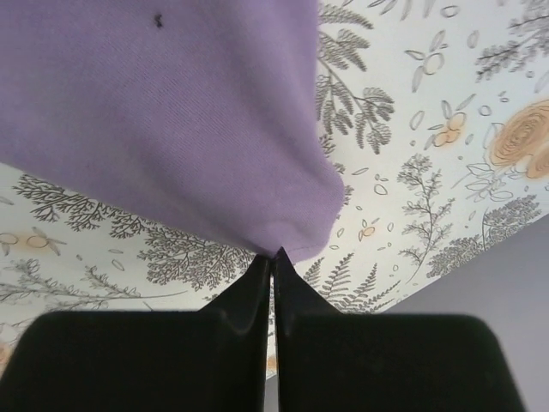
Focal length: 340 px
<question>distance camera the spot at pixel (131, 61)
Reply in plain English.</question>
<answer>The z-distance from the camera to the spot at pixel (131, 61) is 9.4 centimetres.</answer>
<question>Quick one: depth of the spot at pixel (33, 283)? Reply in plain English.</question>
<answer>Along the camera's viewing axis, the spot at pixel (33, 283) is 14.3 centimetres out.</answer>
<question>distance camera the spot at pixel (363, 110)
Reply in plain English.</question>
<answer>The depth of the spot at pixel (363, 110) is 13.1 centimetres.</answer>
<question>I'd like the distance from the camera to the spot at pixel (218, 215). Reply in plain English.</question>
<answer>The spot at pixel (218, 215) appears at a camera distance of 14.1 centimetres.</answer>
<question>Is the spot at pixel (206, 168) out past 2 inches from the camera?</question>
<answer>yes</answer>
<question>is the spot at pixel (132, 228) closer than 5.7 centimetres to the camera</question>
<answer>no</answer>
